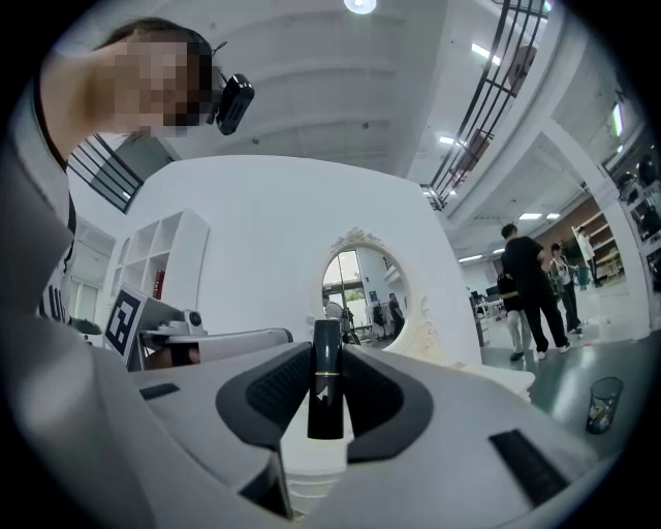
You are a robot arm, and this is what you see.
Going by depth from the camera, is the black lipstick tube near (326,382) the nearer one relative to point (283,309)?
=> yes
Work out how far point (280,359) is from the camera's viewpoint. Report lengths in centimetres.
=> about 7.6 cm
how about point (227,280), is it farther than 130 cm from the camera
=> no
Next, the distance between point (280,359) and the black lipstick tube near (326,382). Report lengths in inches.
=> about 1.7 in
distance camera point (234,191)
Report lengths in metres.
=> about 1.080 m
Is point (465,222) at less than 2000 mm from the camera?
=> no
